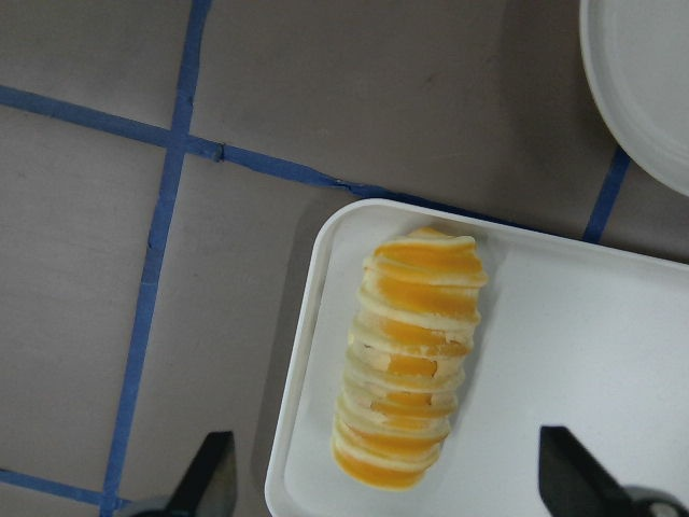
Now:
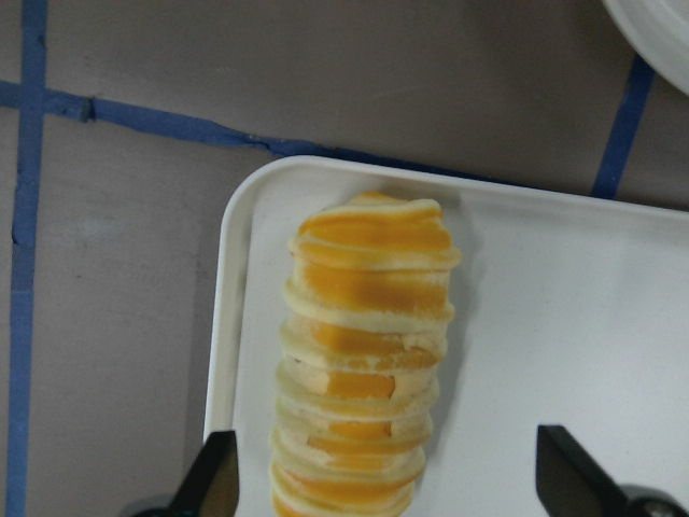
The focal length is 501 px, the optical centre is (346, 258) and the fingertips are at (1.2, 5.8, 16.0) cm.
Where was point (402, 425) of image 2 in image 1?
[438, 398]
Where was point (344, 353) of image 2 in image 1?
[404, 342]
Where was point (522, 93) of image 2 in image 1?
[537, 163]
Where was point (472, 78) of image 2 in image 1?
[502, 150]
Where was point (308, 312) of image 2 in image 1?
[380, 311]
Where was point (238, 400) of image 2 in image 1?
[307, 377]
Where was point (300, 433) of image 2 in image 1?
[365, 399]
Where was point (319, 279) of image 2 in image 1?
[389, 288]
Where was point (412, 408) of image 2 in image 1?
[448, 385]
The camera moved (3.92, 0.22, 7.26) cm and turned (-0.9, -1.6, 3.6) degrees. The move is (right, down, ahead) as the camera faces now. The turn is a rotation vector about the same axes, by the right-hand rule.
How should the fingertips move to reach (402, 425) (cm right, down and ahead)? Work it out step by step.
Same point in image 1: (438, 398)
Lens distortion: small
With the camera's turn undone = (438, 398) rotated by (0.9, 1.6, -3.6) degrees = (461, 384)
Disparity in x = 461 - 402 = 59 px
Pixels from centre = 461 - 346 = 115 px
Depth = (focal length * move right - pixels from centre * move ahead) / disparity = (501 * 3.92 - 115 * 7.26) / 59 = (1963.92 - 834.9) / 59 = 1129.02 / 59 = 19.1 cm
Right of the camera = (x - centre x) * depth / focal length = (402 - 346) * 19.1 / 501 = 2.1 cm
Down from the camera = (y - centre y) * depth / focal length = (425 - 258) * 19.1 / 501 = 6.4 cm
From the fingertips = (right, down, depth) - fingertips = (2.1, 6.4, 19.1) - (1.2, 5.8, 16.0) = (0.9, 0.6, 3.1) cm
Between the fingers? no
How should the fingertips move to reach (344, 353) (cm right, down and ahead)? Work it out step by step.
Same point in image 1: (404, 342)
Lens distortion: small
With the camera's turn undone = (404, 342) rotated by (0.9, 1.6, -3.6) degrees = (423, 330)
Disparity in x = 423 - 344 = 79 px
Pixels from centre = 423 - 346 = 77 px
Depth = (focal length * move right - pixels from centre * move ahead) / disparity = (501 * 3.92 - 77 * 7.26) / 79 = (1963.92 - 559.02) / 79 = 1404.9 / 79 = 17.8 cm
Right of the camera = (x - centre x) * depth / focal length = (344 - 346) * 17.8 / 501 = -0.1 cm
Down from the camera = (y - centre y) * depth / focal length = (353 - 258) * 17.8 / 501 = 3.4 cm
From the fingertips = (right, down, depth) - fingertips = (-0.1, 3.4, 17.8) - (1.2, 5.8, 16.0) = (-1.3, -2.4, 1.8) cm
Between the fingers? no
